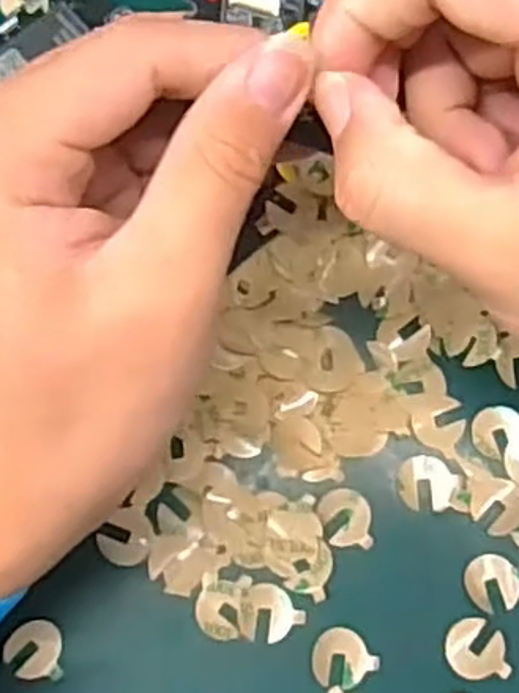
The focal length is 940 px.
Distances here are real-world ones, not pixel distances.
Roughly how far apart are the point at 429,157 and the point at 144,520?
0.162m

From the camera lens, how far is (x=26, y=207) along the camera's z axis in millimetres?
196

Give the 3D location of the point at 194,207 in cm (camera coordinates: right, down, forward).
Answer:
(-1.4, -3.1, 20.4)

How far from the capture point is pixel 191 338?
0.687ft

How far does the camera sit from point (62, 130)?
19.8cm

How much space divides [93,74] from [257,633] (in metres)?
0.180

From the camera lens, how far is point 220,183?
206mm

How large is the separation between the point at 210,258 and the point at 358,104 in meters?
0.047

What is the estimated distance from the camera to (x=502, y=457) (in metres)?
0.303

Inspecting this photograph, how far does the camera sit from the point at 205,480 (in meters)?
0.307

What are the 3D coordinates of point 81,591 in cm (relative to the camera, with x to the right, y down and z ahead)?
(-5.6, 7.6, 30.6)

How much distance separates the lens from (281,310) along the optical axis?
314 millimetres

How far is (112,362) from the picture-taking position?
0.676ft

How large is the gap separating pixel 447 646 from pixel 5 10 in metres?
0.263

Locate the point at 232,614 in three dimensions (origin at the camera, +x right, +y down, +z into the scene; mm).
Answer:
(-8, 82, 300)

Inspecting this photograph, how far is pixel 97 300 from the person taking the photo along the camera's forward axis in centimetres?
20.3

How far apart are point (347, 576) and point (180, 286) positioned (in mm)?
136

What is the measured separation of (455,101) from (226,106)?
0.061 metres
